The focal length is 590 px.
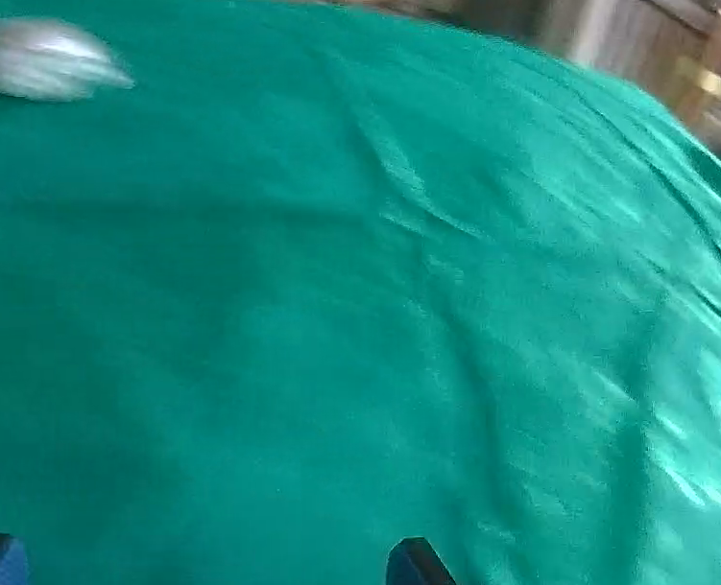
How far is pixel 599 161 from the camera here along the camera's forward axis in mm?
354

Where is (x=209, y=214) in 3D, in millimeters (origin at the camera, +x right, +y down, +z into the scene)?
(-52, -28, 206)

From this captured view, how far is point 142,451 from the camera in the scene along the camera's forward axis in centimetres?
13.1

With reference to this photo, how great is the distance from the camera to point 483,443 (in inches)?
6.38

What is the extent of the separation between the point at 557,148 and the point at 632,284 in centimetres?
12.4

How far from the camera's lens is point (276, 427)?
5.80 inches

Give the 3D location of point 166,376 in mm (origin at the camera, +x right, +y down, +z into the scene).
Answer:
(-51, 22, 149)

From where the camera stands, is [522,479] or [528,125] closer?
[522,479]

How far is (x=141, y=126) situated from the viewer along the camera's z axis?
24.4cm

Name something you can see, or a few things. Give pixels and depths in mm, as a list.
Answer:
- green cloth (258, 329): 171 mm

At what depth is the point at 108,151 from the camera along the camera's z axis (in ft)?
0.737

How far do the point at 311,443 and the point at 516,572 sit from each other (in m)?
0.063

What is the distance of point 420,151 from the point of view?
28.5 cm

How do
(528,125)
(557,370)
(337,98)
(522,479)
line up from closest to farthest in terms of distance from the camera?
(522,479) < (557,370) < (337,98) < (528,125)

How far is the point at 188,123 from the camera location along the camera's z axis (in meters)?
0.254

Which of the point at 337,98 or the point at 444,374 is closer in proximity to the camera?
the point at 444,374

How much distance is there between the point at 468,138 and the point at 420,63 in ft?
0.364

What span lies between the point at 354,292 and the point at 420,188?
0.271 feet
